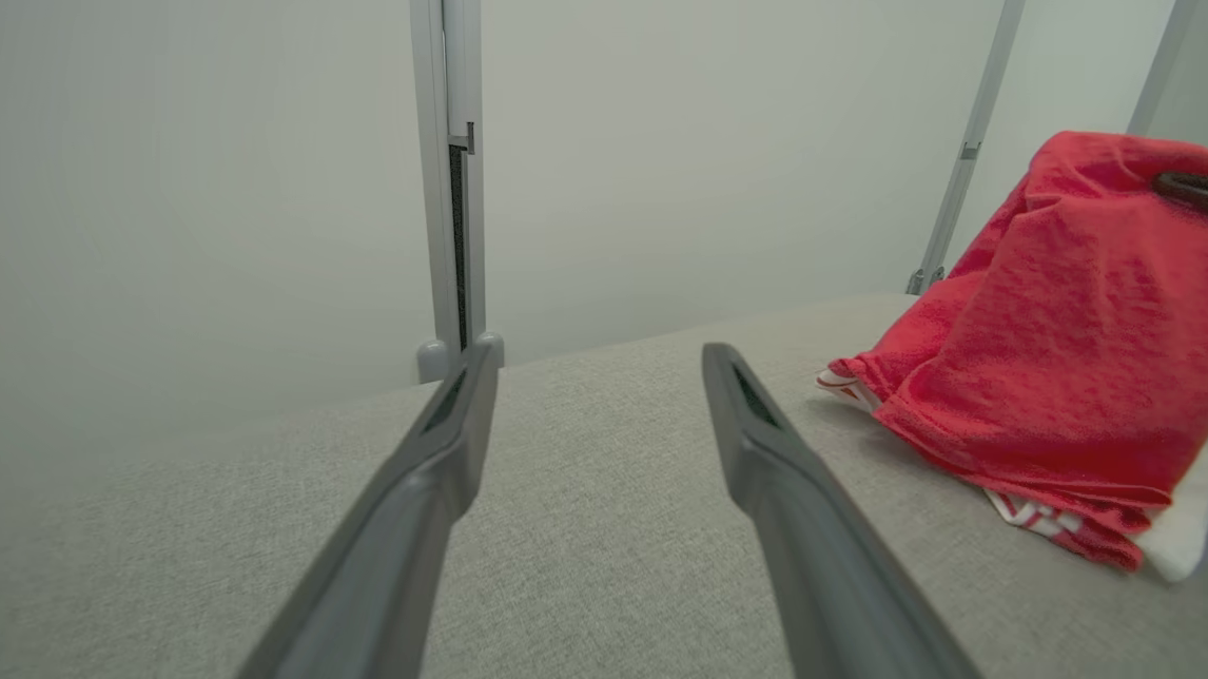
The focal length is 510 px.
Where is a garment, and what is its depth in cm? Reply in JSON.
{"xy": [1076, 342], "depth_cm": 24.3}
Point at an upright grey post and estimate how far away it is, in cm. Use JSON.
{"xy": [448, 132], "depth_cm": 56.4}
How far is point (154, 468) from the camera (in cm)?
25.1
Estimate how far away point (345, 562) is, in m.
0.061
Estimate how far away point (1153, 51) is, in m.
0.868
